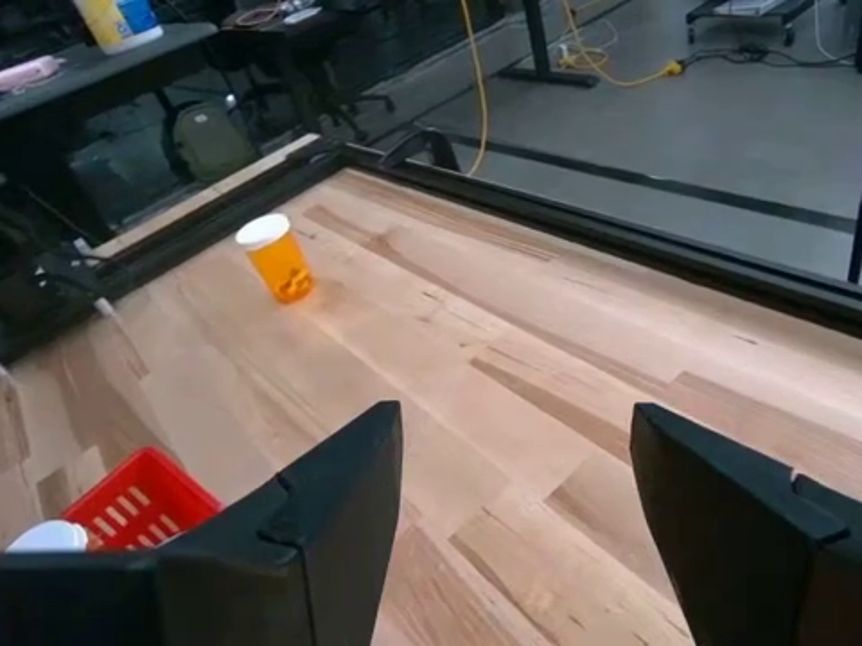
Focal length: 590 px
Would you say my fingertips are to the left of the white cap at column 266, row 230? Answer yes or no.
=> No
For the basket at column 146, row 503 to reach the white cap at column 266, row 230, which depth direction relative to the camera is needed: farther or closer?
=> farther
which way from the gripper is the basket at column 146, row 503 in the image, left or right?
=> left
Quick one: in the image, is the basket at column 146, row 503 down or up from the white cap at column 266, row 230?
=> down
